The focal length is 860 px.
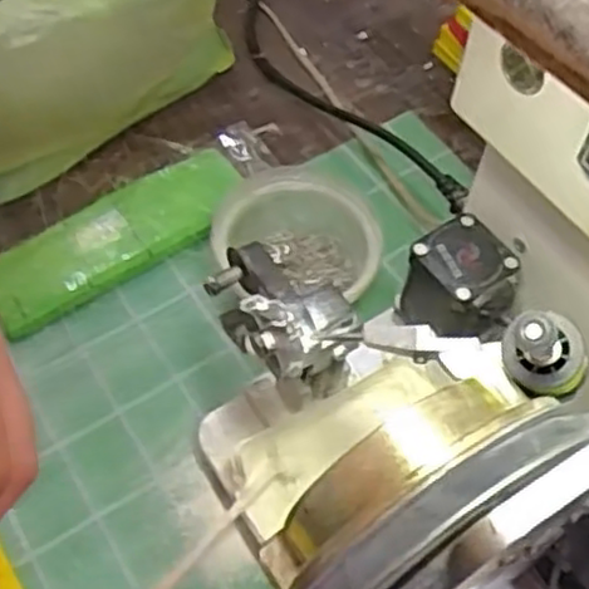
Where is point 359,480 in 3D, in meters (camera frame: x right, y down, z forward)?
(0.021, 0.061, 0.291)

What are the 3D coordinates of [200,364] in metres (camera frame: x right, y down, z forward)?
(-0.056, 0.042, 0.512)

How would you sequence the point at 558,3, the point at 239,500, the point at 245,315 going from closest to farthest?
1. the point at 558,3
2. the point at 245,315
3. the point at 239,500

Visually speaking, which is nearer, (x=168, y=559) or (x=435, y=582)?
(x=435, y=582)

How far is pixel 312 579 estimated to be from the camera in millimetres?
288

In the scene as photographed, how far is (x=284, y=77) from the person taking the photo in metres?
0.634

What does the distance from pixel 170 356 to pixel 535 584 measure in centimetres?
23.2

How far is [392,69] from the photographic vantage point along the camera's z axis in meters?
0.646

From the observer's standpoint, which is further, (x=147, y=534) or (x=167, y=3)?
(x=167, y=3)

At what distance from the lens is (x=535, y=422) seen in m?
0.290

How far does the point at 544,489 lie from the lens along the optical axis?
0.265m

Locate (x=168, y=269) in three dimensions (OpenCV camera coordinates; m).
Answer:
(-0.079, -0.016, 0.539)

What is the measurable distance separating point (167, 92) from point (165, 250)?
0.129 meters

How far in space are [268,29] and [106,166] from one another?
175mm

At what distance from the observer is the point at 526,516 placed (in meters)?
0.261

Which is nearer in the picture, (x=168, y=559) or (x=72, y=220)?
(x=168, y=559)

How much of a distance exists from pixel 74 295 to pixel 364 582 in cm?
30.5

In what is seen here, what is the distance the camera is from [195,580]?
445mm

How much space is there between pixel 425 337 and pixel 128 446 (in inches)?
8.62

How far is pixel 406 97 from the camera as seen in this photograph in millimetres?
639

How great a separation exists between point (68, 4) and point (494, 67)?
0.281m

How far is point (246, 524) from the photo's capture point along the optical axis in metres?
0.449

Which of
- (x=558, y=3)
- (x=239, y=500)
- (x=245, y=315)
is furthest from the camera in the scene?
(x=239, y=500)
